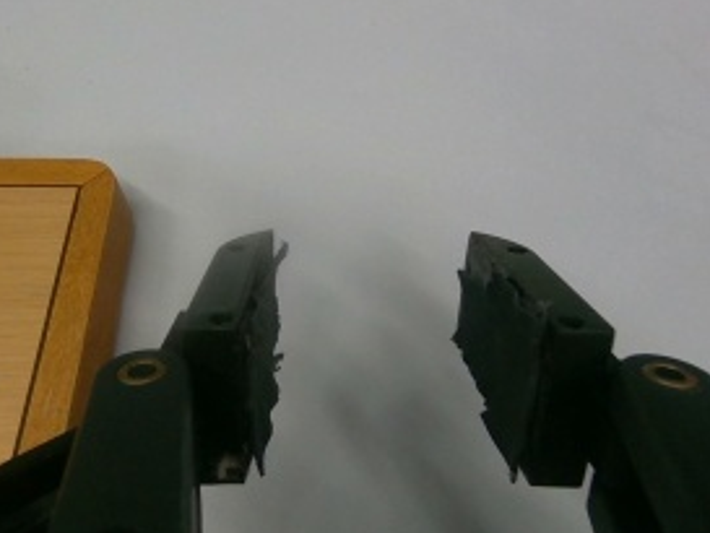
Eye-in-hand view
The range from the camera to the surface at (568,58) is 20.4 centimetres.
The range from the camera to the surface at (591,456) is 7.7 centimetres.
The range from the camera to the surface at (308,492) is 12.8 centimetres.
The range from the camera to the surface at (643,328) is 15.6 centimetres.
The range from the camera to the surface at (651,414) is 6.4 centimetres.
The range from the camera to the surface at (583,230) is 17.0 centimetres.
